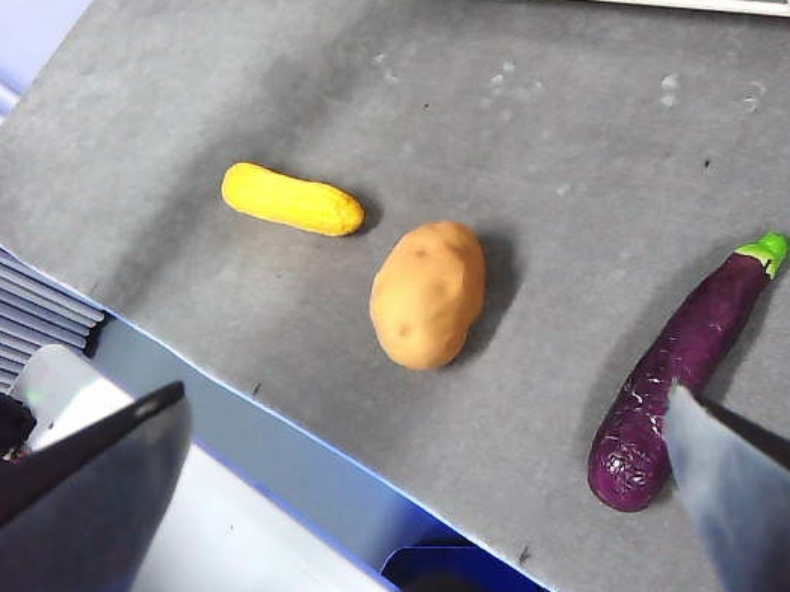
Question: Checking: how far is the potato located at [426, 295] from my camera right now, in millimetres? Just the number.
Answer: 385

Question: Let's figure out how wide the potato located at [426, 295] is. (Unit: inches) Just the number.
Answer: 2.7

